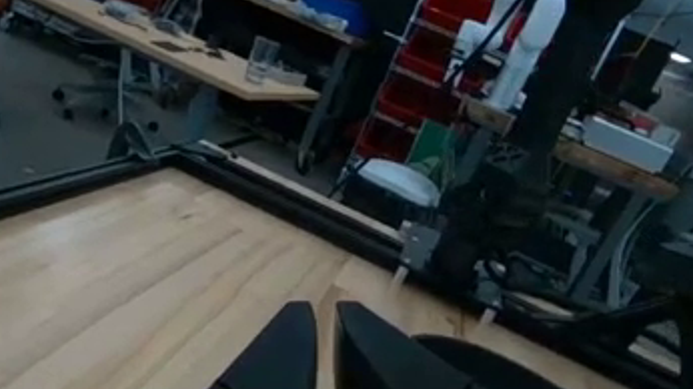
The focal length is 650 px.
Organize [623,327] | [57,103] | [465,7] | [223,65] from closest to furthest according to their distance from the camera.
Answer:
[623,327]
[223,65]
[57,103]
[465,7]

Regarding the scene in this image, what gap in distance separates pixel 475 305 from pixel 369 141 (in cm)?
376.6

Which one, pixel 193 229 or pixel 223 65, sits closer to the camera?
pixel 193 229

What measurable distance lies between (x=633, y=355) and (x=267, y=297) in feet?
1.625

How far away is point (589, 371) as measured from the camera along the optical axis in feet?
2.512

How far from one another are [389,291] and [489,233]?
5.13 inches

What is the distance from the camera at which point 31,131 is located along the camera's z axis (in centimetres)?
317.4

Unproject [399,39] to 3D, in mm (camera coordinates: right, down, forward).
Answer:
(343, -1047, 4514)

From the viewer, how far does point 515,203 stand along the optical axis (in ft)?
2.390

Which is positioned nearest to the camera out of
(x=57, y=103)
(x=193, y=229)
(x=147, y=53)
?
(x=193, y=229)

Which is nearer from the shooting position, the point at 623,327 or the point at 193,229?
the point at 193,229

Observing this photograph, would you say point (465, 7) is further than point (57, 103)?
Yes

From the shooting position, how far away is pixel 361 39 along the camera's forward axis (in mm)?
4335

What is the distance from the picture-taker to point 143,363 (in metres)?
0.406

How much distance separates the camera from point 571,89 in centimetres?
72.8

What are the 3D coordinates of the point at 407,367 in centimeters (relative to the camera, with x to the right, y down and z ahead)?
(0.7, 2.1, 7.9)

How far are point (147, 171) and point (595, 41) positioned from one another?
20.25 inches

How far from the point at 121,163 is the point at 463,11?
3972 millimetres

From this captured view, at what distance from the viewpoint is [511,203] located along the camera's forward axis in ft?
2.383

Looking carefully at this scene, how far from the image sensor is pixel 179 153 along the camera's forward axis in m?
0.835

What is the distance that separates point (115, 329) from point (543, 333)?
52.2 cm

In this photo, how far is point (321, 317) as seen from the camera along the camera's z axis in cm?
59.2

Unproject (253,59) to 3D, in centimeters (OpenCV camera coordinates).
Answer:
(-35.0, -49.9, 240.0)
